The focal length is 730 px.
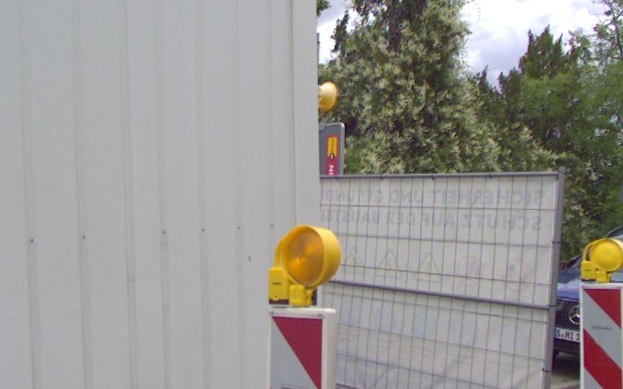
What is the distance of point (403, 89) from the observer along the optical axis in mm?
15504

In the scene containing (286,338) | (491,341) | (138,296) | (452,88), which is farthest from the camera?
(452,88)

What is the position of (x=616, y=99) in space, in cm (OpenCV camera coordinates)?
(767, -227, 1975)

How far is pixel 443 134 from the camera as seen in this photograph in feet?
50.3

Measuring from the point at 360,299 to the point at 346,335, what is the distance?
0.35 meters

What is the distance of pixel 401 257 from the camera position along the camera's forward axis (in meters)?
6.05

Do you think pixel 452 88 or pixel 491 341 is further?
pixel 452 88

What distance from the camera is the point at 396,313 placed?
6.03m

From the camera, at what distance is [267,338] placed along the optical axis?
6.91m

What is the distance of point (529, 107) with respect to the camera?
22.2m

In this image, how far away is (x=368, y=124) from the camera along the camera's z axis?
1644 centimetres

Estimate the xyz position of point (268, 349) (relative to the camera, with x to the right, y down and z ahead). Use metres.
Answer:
(-0.41, 1.43, 6.89)

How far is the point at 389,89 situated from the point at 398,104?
2.09ft

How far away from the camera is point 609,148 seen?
2048cm

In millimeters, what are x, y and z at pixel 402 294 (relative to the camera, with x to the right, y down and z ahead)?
(730, 783, 6002)

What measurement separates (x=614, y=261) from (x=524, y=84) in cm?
1337

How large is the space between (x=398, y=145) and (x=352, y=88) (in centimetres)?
195

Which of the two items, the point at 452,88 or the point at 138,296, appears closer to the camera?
the point at 138,296

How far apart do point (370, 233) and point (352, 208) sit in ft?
0.96

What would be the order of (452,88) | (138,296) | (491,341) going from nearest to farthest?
(138,296)
(491,341)
(452,88)

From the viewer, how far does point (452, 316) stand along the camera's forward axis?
5.69 m

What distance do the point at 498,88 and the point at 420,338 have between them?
1988cm

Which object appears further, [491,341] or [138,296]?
[491,341]
